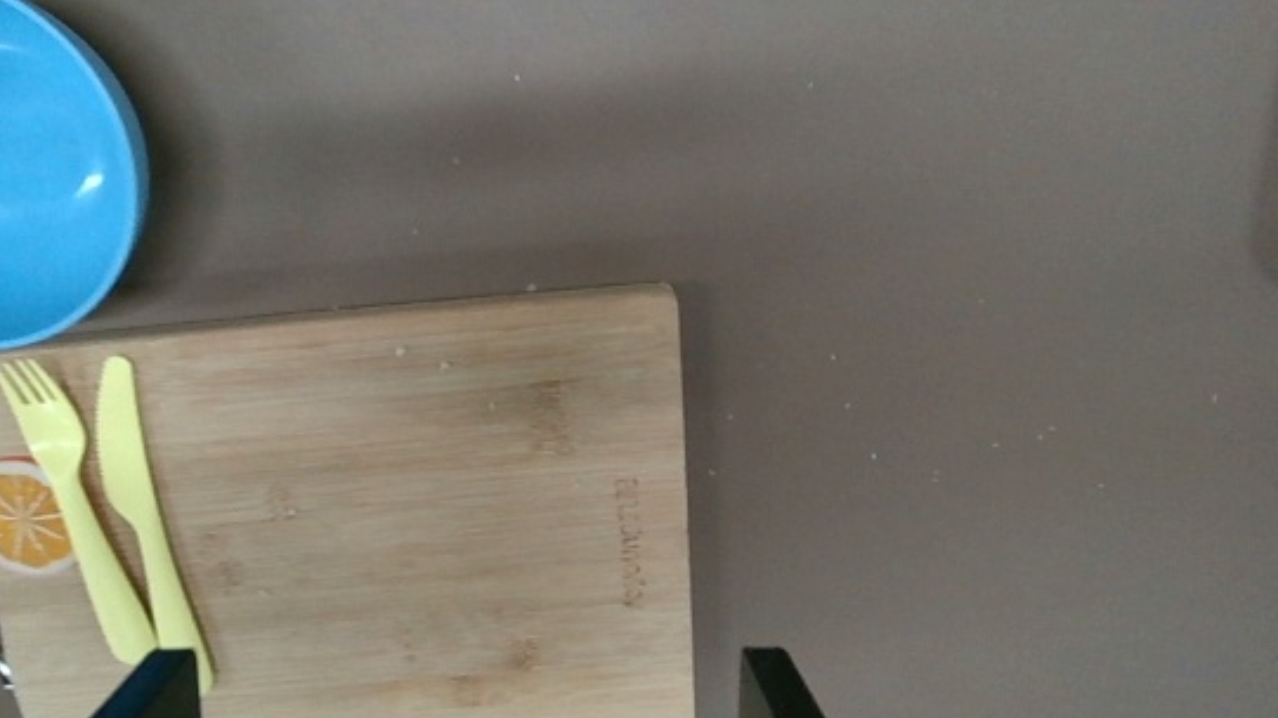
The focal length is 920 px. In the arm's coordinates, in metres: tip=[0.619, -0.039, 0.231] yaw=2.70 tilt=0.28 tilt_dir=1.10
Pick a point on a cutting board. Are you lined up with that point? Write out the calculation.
Cutting board: pixel (424, 499)
Spot straight below the gripper: (508, 268)
Gap right in the image ≈ -0.039 m
Gap up in the image ≈ -0.102 m
Image right, in the arm's axes = (cos(yaw), sin(yaw)) = (cos(2.70), sin(2.70)) = (-0.904, 0.427)
Image up, in the arm's axes = (-sin(yaw), cos(yaw)) = (-0.427, -0.904)
Move = gap right × image right + gap up × image up = -0.039 × (-0.904, 0.427) + (-0.102) × (-0.427, -0.904) = (0.079, 0.076) m
Target = tip + move = (0.619, -0.039) + (0.079, 0.076) = (0.698, 0.037) m
Length of the move = √(0.079² + 0.076²) = 0.110 m
Lined up (within 0.02 m)? 0.110 ≥ 0.02, so no
